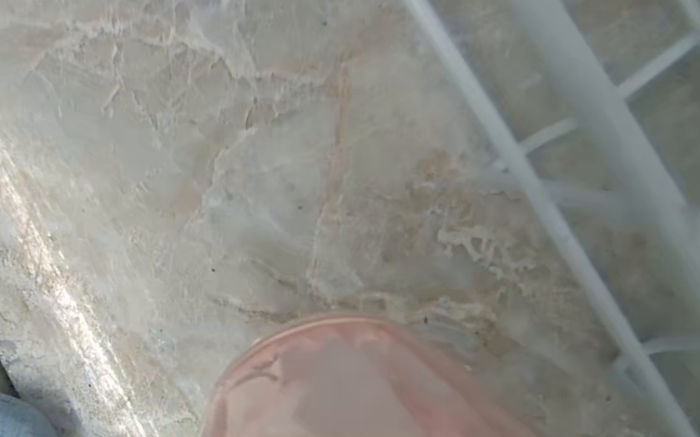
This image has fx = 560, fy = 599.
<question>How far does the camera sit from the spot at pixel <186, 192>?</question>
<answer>19.3 centimeters.</answer>
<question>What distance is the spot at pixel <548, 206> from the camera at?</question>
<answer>21.6 centimeters.</answer>
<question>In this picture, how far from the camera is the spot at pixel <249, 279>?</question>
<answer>19.8 centimeters.</answer>
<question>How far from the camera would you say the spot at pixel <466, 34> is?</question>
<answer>20.9 centimeters.</answer>
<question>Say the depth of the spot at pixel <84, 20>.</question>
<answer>18.5 centimeters.</answer>
